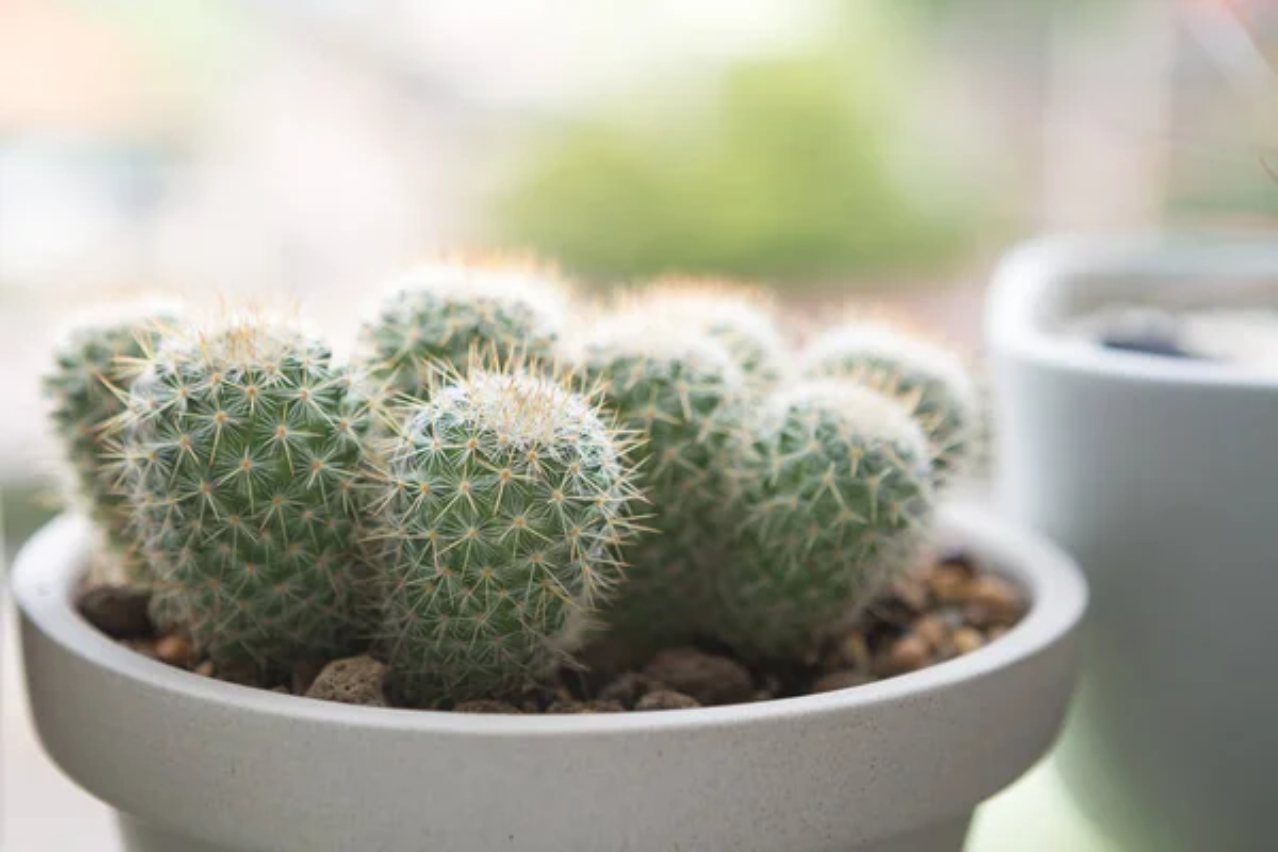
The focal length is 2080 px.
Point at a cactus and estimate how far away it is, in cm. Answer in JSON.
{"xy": [248, 493], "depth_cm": 26.0}
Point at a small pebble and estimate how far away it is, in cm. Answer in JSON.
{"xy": [701, 676], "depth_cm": 28.0}
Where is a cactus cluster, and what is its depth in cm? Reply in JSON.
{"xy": [510, 476], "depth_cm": 25.2}
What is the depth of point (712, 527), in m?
0.296
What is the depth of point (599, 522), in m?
0.261
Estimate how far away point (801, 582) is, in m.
0.288
